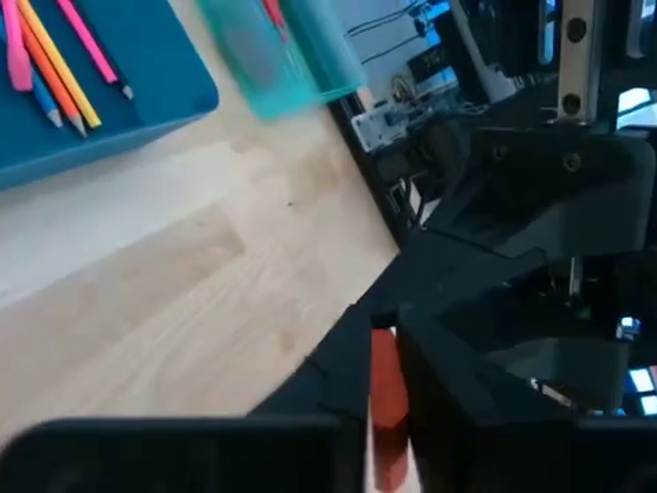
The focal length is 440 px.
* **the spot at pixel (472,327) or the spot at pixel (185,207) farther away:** The spot at pixel (185,207).
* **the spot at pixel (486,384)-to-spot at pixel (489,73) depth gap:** 90 cm.
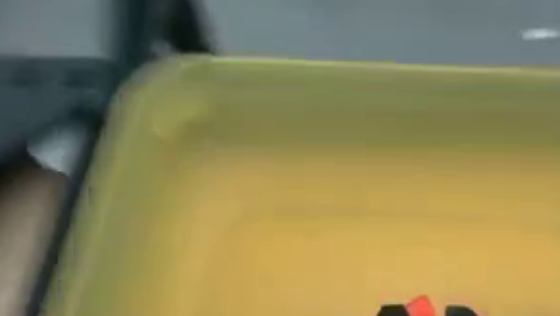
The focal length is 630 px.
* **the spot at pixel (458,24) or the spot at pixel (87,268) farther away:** The spot at pixel (458,24).
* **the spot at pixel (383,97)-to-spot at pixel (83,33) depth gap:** 137 cm.
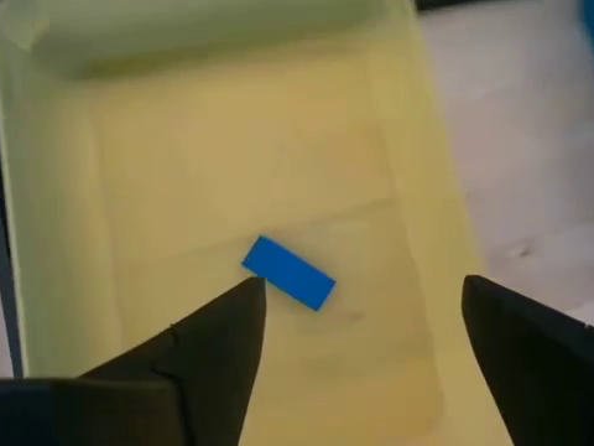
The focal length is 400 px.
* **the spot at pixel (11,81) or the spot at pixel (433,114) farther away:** The spot at pixel (433,114).
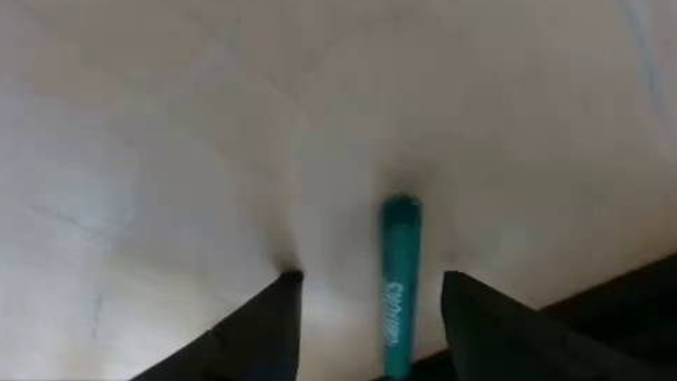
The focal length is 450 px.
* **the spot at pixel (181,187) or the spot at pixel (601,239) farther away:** The spot at pixel (601,239).
